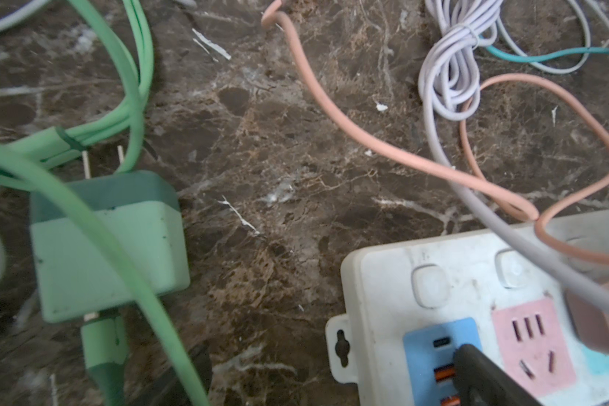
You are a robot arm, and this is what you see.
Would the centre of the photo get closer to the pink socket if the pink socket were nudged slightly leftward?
yes

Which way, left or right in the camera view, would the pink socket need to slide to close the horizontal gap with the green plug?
left

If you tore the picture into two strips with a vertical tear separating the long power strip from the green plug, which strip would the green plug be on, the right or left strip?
left

